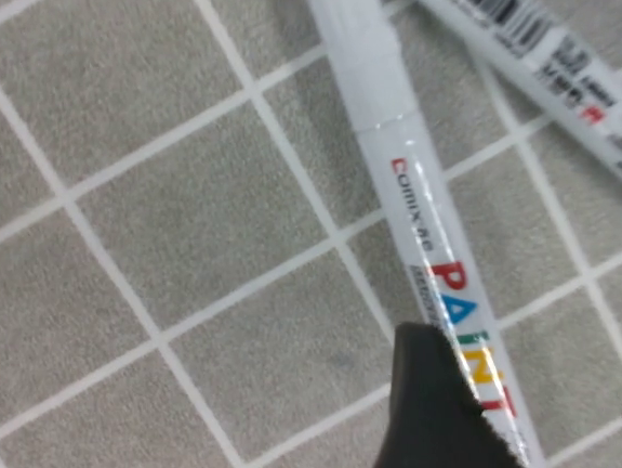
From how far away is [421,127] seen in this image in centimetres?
14.1

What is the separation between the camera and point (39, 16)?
0.138 metres

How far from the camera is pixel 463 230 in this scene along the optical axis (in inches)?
6.15

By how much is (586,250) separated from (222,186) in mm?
88

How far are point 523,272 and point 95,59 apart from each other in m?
0.109

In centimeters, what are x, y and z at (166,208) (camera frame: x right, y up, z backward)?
(-3.3, 0.6, -14.7)

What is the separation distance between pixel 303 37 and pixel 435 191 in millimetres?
45

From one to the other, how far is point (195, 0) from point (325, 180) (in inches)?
1.90

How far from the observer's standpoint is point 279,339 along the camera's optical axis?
15.5 centimetres

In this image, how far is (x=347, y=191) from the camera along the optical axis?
0.151 meters

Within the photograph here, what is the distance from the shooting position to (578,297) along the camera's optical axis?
6.35 inches

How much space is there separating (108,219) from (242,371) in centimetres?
4.7

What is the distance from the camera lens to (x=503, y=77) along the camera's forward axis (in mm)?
152

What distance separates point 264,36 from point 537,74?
60 millimetres

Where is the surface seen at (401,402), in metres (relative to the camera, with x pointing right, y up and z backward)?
(0.009, -0.018, -0.069)

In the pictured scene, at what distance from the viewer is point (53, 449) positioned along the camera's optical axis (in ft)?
0.501

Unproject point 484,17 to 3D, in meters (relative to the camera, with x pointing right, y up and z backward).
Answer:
(0.038, 0.047, -0.145)

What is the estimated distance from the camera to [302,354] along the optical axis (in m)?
0.156
